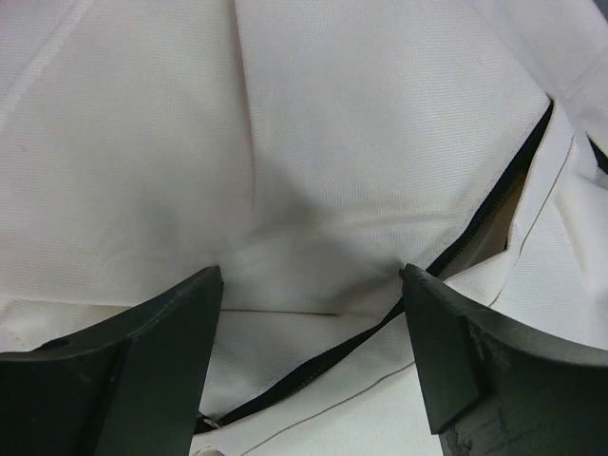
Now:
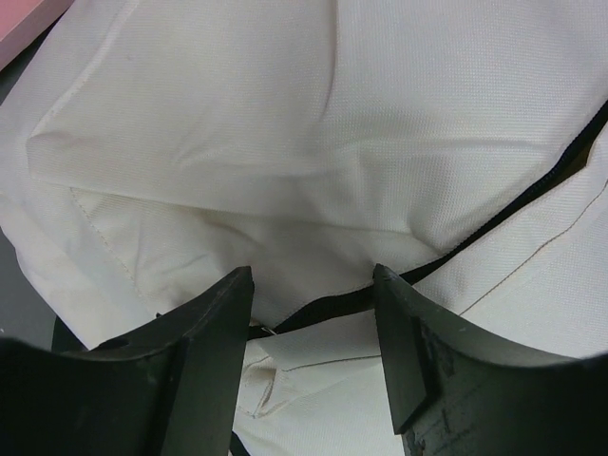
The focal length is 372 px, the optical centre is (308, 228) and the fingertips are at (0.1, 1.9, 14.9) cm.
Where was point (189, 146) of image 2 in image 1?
[111, 245]
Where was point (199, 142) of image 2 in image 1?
[119, 240]
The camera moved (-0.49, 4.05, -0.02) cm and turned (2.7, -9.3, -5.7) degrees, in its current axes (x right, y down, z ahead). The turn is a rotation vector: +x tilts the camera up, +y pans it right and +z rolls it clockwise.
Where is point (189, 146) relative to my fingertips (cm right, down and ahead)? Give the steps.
Match in image 1: (111, 245)
Lens distortion: small
Without the rotation = (111, 245) rotated by (-2.7, 9.3, 5.7) degrees = (181, 245)
Disparity in y = 245 − 146 = 99 px
Pixels from centre = 245 − 228 = 17 px
Depth = (focal length × move down − pixels from centre × move ahead) / disparity = (372 × 4.05 − 17 × (-0.02)) / 99 = (1506.6 − (-0.34)) / 99 = 1506.94 / 99 = 15.2 cm
Right of the camera = (x − centre x) × depth / focal length = (189 − 308) × 15.2 / 372 = -4.9 cm
Down from the camera = (y − centre y) × depth / focal length = (146 − 228) × 15.2 / 372 = -3.4 cm
Offset = (right, down, depth) − fingertips = (-4.9, -3.4, 15.2) − (0.1, 1.9, 14.9) = (-5.0, -5.3, 0.3) cm
Would the fingertips close on that exact spot? no
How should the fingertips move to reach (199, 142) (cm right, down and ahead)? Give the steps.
Match in image 1: (119, 240)
Lens distortion: small
Without the rotation = (119, 240) rotated by (-2.7, 9.3, 5.7) degrees = (188, 241)
Disparity in y = 241 − 142 = 99 px
Pixels from centre = 241 − 228 = 13 px
Depth = (focal length × move down − pixels from centre × move ahead) / disparity = (372 × 4.05 − 13 × (-0.02)) / 99 = (1506.6 − (-0.26)) / 99 = 1506.86 / 99 = 15.2 cm
Right of the camera = (x − centre x) × depth / focal length = (199 − 308) × 15.2 / 372 = -4.5 cm
Down from the camera = (y − centre y) × depth / focal length = (142 − 228) × 15.2 / 372 = -3.5 cm
Offset = (right, down, depth) − fingertips = (-4.5, -3.5, 15.2) − (0.1, 1.9, 14.9) = (-4.6, -5.4, 0.3) cm
Would the fingertips close on that exact spot? no
